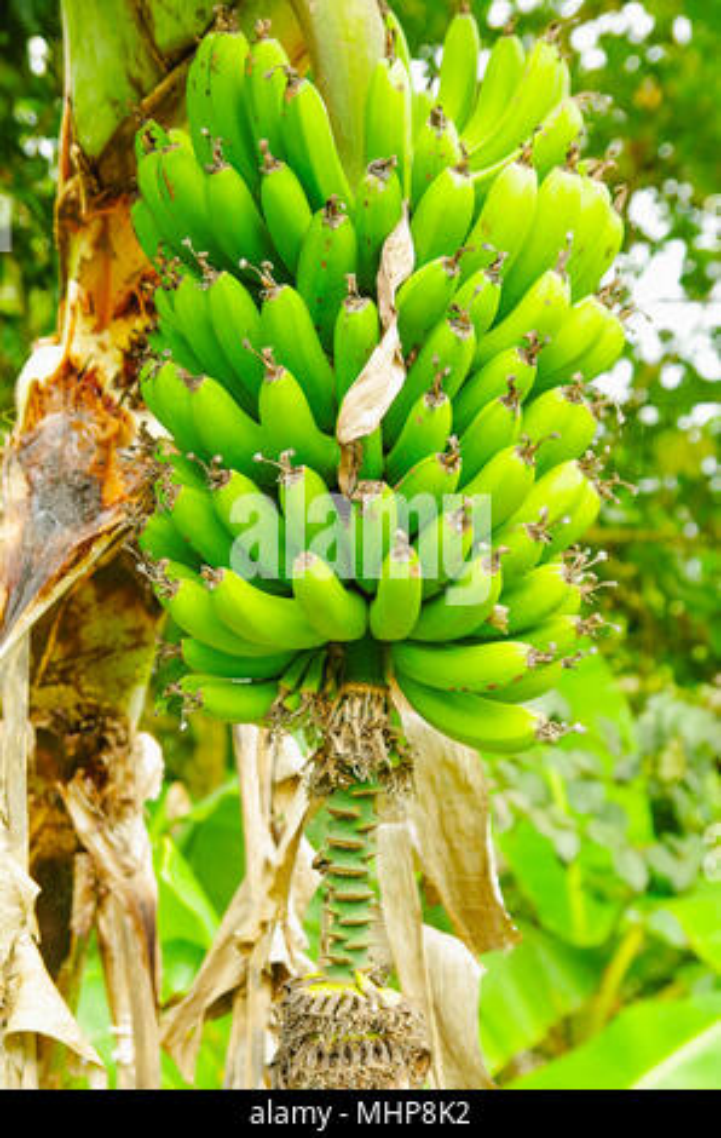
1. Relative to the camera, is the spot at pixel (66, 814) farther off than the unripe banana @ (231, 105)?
yep
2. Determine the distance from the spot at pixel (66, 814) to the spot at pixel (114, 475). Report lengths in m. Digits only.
0.39
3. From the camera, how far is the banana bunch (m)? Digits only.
1.29
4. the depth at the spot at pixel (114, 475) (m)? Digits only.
1.47
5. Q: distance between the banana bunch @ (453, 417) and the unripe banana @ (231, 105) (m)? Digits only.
0.32
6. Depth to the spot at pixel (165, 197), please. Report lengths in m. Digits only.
1.30
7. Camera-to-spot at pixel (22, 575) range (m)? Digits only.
1.41
